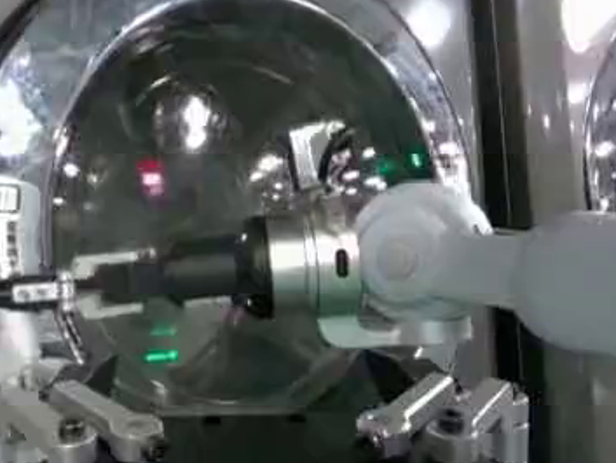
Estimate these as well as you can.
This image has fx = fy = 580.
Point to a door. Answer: <203, 130>
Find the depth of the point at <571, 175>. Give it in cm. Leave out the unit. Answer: 80.9
